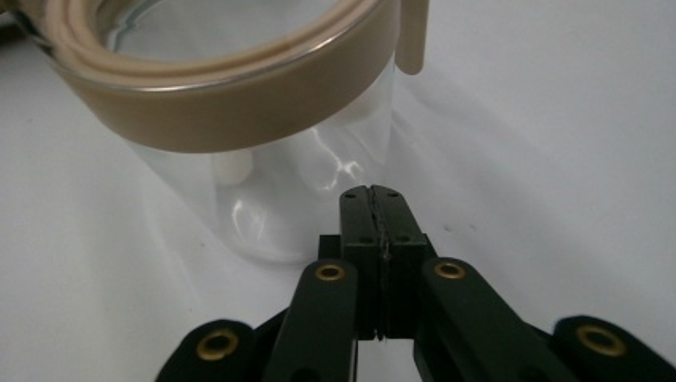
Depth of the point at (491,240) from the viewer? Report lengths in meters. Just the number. 0.134
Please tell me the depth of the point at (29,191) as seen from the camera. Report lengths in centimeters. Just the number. 16.3
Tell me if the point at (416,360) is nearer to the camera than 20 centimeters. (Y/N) Y.
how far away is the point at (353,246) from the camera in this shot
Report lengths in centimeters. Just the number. 7.7
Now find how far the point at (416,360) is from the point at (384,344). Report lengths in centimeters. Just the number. 4.6
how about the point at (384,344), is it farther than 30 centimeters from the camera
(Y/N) N.
